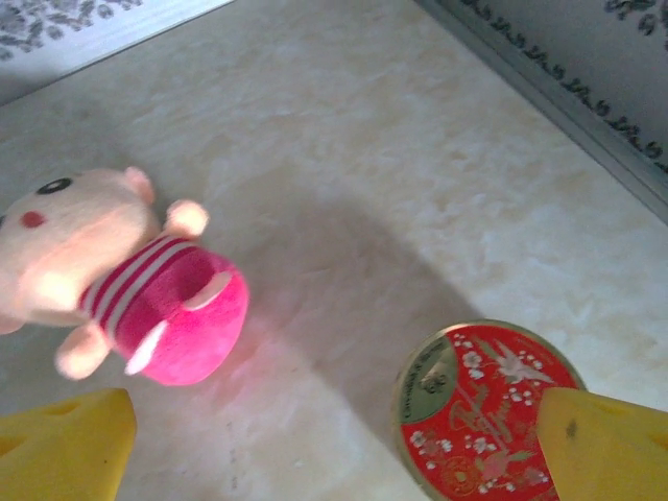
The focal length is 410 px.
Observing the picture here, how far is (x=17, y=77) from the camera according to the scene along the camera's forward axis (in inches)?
18.32

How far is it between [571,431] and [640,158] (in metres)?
0.355

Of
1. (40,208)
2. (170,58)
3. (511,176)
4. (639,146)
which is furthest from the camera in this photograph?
(170,58)

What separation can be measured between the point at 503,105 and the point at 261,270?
0.243m

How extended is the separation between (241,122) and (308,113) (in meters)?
0.065

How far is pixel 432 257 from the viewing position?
290mm

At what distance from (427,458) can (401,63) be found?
34.2 cm

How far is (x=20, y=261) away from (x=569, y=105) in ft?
1.453

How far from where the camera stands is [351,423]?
9.72 inches

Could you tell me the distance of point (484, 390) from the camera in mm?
207

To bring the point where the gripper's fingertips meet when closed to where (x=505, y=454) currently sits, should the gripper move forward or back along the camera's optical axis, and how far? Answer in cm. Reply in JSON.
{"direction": "forward", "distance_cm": 9.9}

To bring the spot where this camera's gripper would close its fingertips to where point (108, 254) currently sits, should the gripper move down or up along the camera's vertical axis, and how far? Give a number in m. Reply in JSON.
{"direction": "up", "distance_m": 0.036}

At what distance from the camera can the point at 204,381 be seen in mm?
275

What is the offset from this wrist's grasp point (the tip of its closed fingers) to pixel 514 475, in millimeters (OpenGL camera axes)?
(83, -67, -95)

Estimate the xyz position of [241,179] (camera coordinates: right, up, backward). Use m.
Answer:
(-0.080, 0.066, -0.355)

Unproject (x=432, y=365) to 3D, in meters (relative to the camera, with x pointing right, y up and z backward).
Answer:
(0.052, -0.059, -0.217)

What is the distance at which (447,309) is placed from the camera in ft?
0.886

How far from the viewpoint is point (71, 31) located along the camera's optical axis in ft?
1.483

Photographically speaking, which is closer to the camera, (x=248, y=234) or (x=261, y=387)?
(x=261, y=387)

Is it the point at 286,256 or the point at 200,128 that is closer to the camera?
the point at 286,256

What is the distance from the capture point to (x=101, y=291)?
0.240 meters

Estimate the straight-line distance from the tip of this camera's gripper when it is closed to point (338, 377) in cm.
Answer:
17.4

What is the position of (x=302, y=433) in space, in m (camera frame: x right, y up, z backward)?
(-0.020, -0.109, -0.249)

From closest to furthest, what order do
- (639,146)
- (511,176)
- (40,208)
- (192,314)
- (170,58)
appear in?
(192,314)
(40,208)
(511,176)
(639,146)
(170,58)

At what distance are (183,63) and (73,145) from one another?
5.72 inches

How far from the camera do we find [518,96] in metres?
0.346
